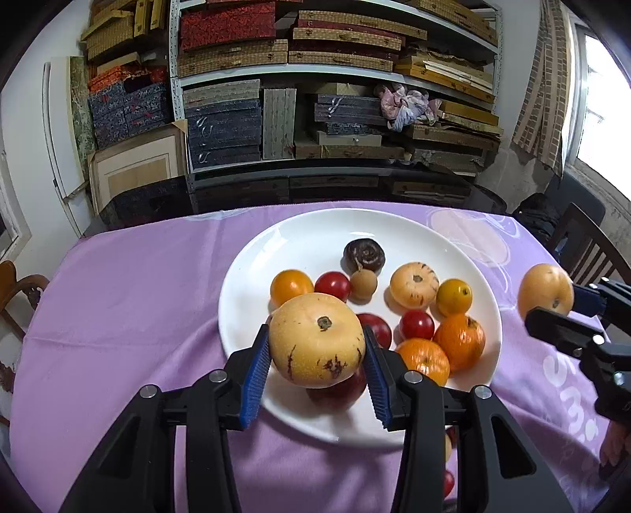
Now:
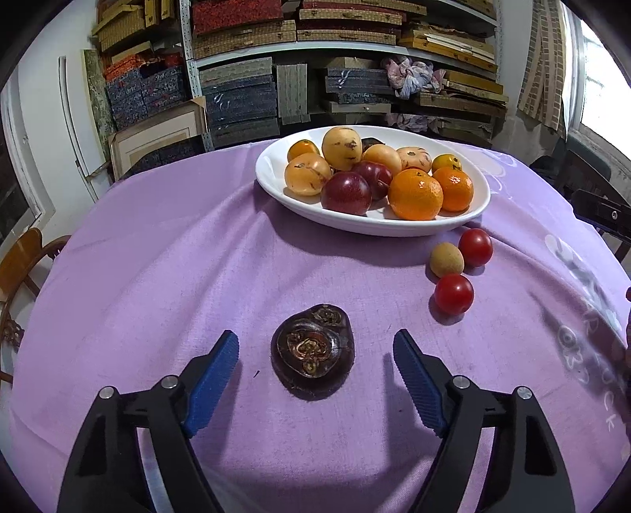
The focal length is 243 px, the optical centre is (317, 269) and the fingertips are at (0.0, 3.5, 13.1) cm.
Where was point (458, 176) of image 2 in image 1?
[470, 333]
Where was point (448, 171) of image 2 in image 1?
[459, 325]
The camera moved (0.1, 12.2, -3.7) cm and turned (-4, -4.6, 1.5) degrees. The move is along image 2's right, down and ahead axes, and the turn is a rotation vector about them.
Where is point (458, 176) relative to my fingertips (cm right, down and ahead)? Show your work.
Match in image 1: (470, 333)
Lens distortion: too large to triangulate
Depth by eye ≈ 18.5 cm
Right of the camera ≈ 13.0 cm
Down from the camera ≈ -8.5 cm
From the fingertips = (right, down, depth) − fingertips = (13.0, -8.5, 18.5) − (0.0, 3.5, 13.1) = (13.0, -12.0, 5.4) cm
If I closed now, would that point be between the fingertips? no
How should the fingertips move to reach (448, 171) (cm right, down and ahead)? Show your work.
Match in image 1: (459, 325)
Lens distortion: too large to triangulate
Depth by eye ≈ 19.0 cm
Right of the camera ≈ 12.3 cm
Down from the camera ≈ -9.2 cm
From the fingertips = (right, down, depth) − fingertips = (12.3, -9.2, 19.0) − (0.0, 3.5, 13.1) = (12.3, -12.7, 5.9) cm
If I closed now, would that point be between the fingertips? no
